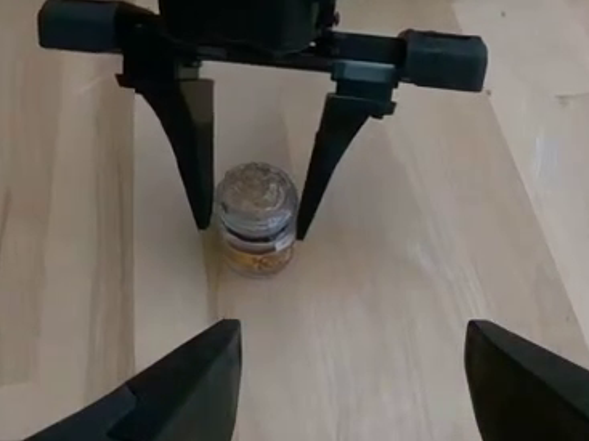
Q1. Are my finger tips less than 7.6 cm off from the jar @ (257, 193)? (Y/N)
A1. N.

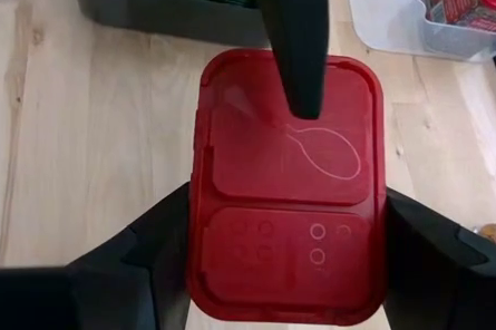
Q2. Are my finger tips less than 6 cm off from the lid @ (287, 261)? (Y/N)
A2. Y.

